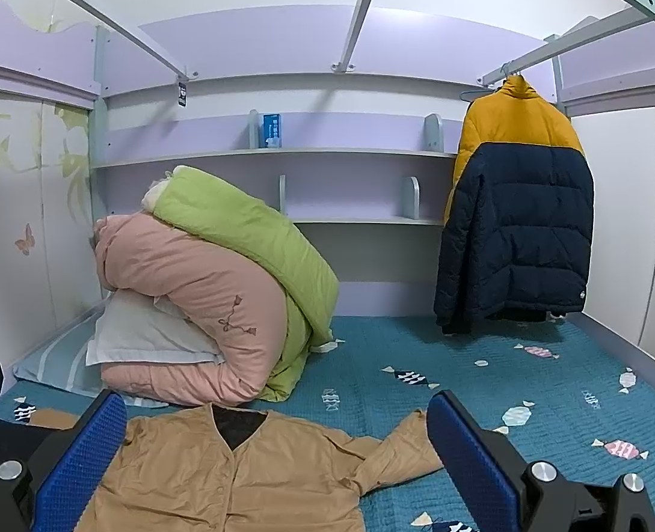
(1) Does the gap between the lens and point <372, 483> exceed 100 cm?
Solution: no
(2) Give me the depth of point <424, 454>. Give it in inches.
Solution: 24.9 in
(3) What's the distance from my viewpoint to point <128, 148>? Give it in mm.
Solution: 1235 mm
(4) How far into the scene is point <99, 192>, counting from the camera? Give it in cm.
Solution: 122.3 cm
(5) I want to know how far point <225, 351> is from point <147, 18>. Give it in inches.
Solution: 52.9 in
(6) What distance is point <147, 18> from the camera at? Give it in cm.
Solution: 112.6 cm
